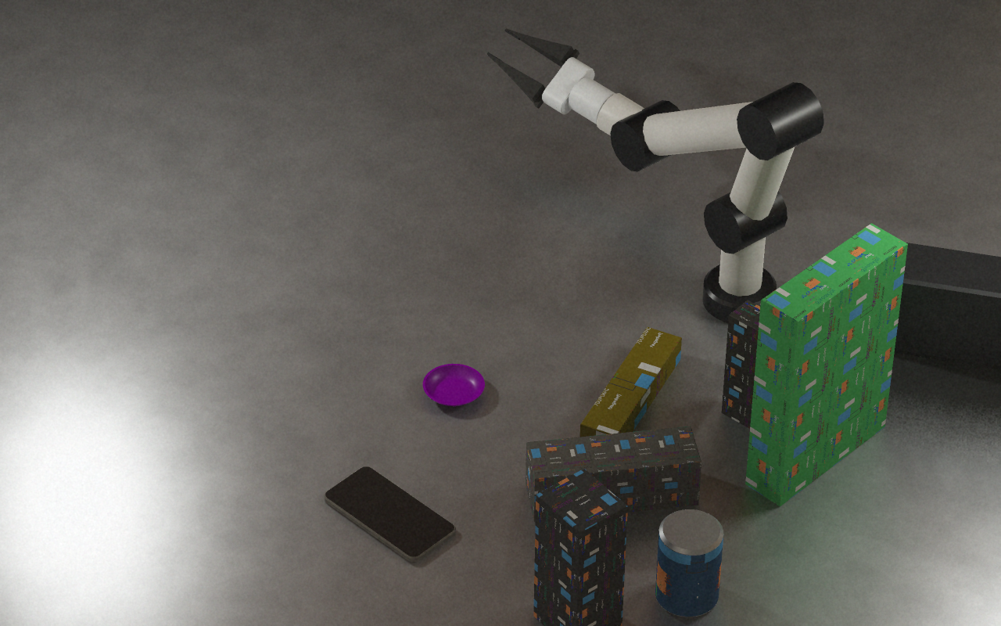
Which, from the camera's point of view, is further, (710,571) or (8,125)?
(8,125)

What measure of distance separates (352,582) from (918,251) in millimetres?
947

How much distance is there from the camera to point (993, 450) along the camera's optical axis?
359.9 cm

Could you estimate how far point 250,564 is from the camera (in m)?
3.441

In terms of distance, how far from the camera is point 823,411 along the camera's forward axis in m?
3.485

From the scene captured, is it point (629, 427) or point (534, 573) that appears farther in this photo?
point (629, 427)

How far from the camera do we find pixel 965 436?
3618 mm

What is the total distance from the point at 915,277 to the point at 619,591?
750 millimetres

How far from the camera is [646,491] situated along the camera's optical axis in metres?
3.492

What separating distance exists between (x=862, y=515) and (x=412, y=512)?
0.543 m

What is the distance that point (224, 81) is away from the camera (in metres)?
4.175

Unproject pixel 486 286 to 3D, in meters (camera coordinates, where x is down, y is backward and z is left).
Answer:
(-0.034, -3.832, 0.018)

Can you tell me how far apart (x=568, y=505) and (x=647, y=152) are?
772mm

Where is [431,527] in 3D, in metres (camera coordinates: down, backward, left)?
(0.255, -3.479, 0.083)

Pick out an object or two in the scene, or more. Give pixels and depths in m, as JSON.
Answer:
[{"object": "phone", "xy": [389, 513], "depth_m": 3.496}]

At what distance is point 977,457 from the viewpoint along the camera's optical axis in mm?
3589

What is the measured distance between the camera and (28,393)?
3.668 metres

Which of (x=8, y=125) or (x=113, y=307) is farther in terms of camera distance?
(x=8, y=125)
